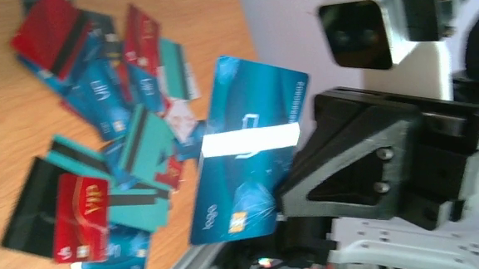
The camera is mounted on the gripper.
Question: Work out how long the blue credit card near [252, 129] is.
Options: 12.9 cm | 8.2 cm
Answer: 8.2 cm

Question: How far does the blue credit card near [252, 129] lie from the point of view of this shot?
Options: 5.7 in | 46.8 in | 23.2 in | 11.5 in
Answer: 5.7 in

